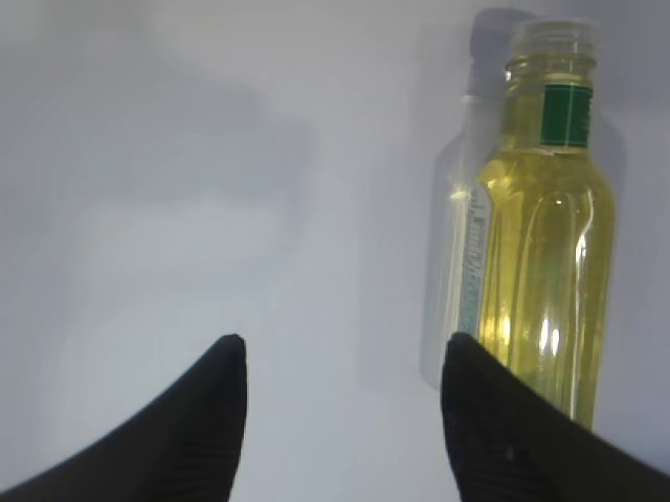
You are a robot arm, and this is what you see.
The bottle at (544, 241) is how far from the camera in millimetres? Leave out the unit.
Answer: 231
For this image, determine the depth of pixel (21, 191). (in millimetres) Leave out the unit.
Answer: 298
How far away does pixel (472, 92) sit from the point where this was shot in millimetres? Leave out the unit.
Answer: 285
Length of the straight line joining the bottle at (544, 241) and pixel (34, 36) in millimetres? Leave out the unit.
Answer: 290
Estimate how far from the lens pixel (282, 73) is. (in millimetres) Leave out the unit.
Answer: 287
